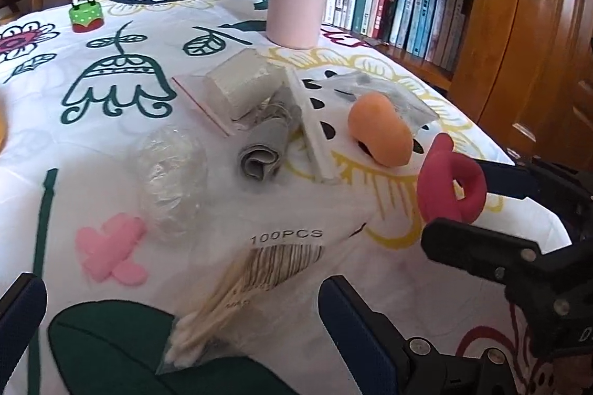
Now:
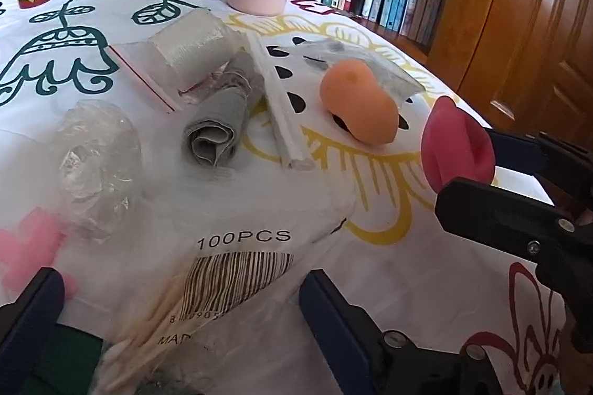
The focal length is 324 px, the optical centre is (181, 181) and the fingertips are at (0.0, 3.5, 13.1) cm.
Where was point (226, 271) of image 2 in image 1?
[274, 258]
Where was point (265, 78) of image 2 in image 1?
[302, 109]
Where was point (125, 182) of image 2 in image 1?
[198, 190]
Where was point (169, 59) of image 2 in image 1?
[225, 92]
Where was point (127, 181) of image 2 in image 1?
[199, 189]
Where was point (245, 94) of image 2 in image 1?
[286, 123]
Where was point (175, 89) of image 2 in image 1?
[228, 118]
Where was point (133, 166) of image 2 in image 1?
[203, 178]
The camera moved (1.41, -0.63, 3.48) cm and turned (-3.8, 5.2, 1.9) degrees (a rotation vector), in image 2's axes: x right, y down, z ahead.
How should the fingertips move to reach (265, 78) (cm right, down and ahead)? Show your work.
Match in image 1: (302, 109)
Lens distortion: small
With the camera's turn undone = (302, 109) rotated by (3.8, -5.2, -1.9) degrees = (269, 85)
Shift in y = 85 − 78 = 7 px, too small to triangulate
Depth ≈ 18.7 cm
Right of the camera ≈ 5.2 cm
Down from the camera ≈ -6.3 cm
Offset = (right, down, depth) − fingertips = (5.2, -6.3, 18.7) − (0.0, 3.5, 13.1) = (5.2, -9.8, 5.6) cm
If I closed now, would that point be between the fingertips? no
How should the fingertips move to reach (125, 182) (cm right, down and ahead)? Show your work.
Match in image 1: (198, 190)
Lens distortion: small
With the camera's turn undone = (198, 190) rotated by (3.8, -5.2, -1.9) degrees = (169, 168)
Shift in x = 169 − 125 = 44 px
Pixels from centre = 169 − 181 = -12 px
Depth = (focal length × move right − pixels from centre × move ahead) ÷ shift = (324 × 1.41 − (-12) × 3.48) ÷ 44 = (456.84 − (-41.76)) ÷ 44 = 498.6 ÷ 44 = 11.3 cm
Right of the camera = (x − centre x) × depth ÷ focal length = (125 − 181) × 11.3 ÷ 324 = -2.0 cm
Down from the camera = (y − centre y) × depth ÷ focal length = (182 − 181) × 11.3 ÷ 324 = 0.0 cm
Offset = (right, down, depth) − fingertips = (-2.0, 0.0, 11.3) − (0.0, 3.5, 13.1) = (-2.0, -3.5, -1.8) cm
If I closed now, would that point be between the fingertips? no
